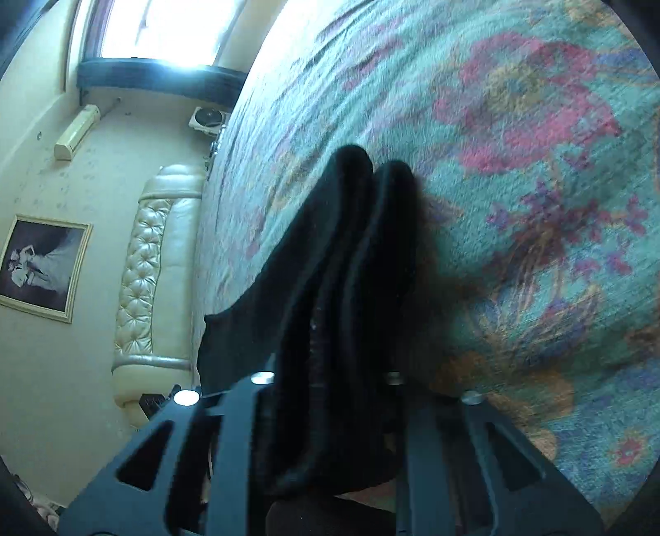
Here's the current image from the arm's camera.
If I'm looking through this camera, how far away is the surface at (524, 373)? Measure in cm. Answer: 6.4 centimetres
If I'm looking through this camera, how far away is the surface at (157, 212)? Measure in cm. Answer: 169.2 centimetres
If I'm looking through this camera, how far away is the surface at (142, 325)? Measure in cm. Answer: 132.6 centimetres
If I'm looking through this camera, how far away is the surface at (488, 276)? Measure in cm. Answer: 8.3 centimetres
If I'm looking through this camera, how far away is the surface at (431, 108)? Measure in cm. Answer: 10.7 centimetres
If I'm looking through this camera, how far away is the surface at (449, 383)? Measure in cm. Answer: 9.2 centimetres
